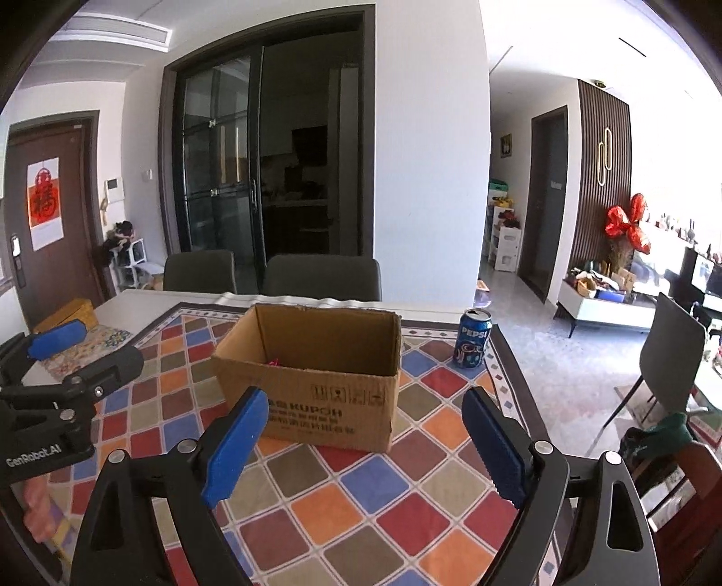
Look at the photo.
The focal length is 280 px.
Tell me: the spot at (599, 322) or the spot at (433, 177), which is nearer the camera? the spot at (433, 177)
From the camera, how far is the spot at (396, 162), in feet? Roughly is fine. 4 ft
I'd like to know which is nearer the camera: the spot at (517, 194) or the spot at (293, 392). the spot at (293, 392)
